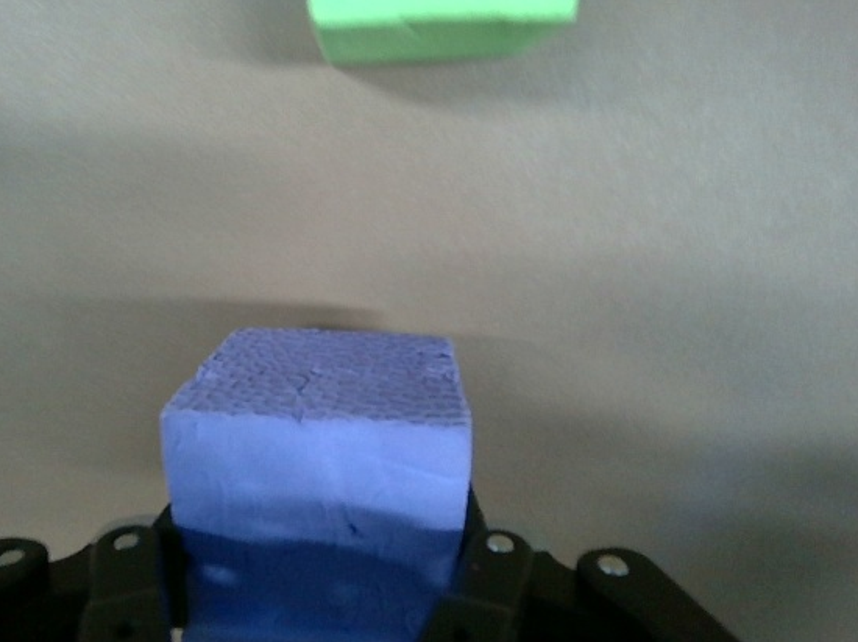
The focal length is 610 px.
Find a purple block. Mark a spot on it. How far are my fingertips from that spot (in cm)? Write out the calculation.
Where the fingertips would meet: pixel (332, 506), depth ≈ 16.4 cm
Purple block: pixel (319, 446), depth ≈ 11.0 cm
Forward = object depth − fingertip depth = 11.0 − 16.4 = -5.4 cm
Right of the fingertips ≈ 0.1 cm
Down from the fingertips ≈ -3.2 cm
Distance = √(forward² + right² + down²) = √((-5.4)² + 0.1² + (-3.2)²) = 6.3 cm
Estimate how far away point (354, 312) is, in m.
0.205
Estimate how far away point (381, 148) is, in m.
0.195
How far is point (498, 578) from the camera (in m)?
0.104
